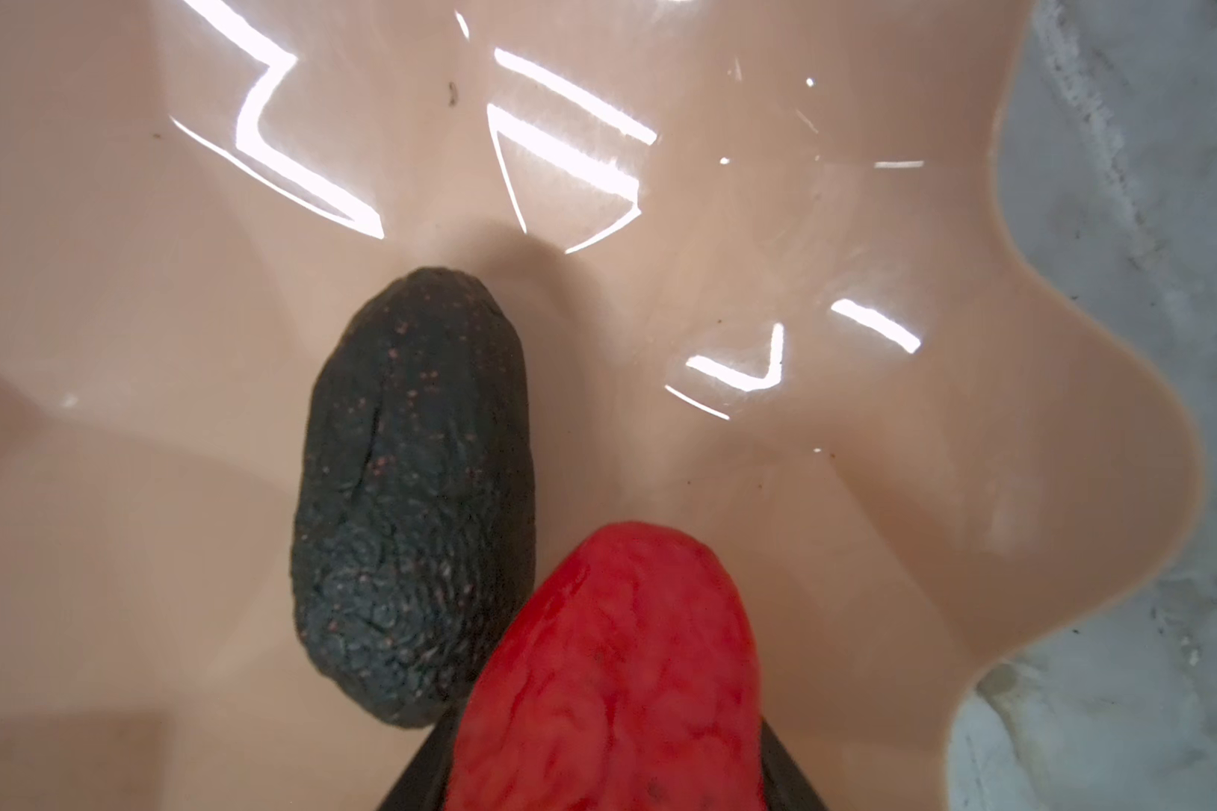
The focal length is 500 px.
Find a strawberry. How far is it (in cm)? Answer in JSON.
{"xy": [606, 779], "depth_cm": 6.2}
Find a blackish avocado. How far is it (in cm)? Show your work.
Location: (412, 552)
Endpoints: (299, 497), (533, 497)
Span in pixels = 533 - 299 = 234 px
Actual span ≈ 4.4 cm
Depth = focal length · actual span / span in pixels = 500 · 4.4 / 234 = 9.4 cm
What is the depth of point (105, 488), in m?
0.114
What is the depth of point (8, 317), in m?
0.103
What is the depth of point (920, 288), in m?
0.100
